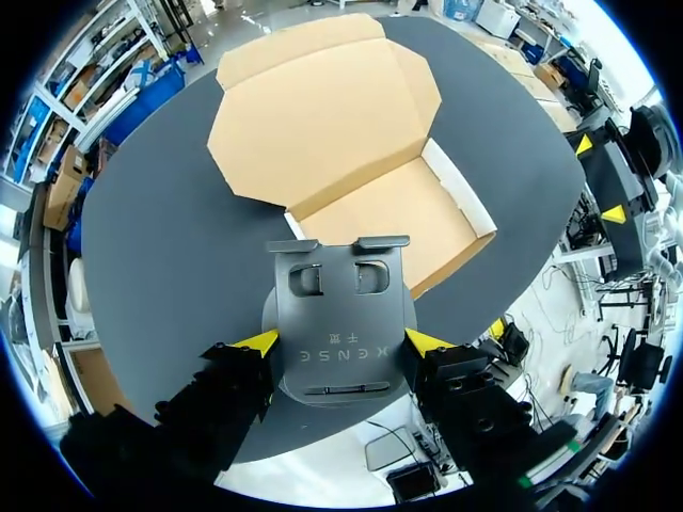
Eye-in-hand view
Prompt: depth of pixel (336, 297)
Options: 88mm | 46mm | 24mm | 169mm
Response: 88mm

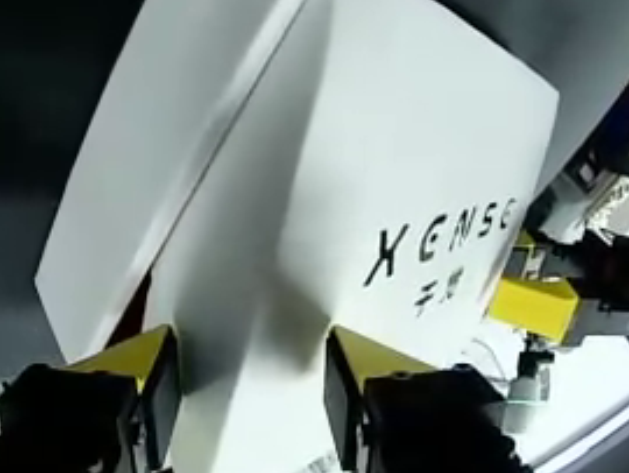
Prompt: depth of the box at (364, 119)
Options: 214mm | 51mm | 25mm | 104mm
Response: 104mm

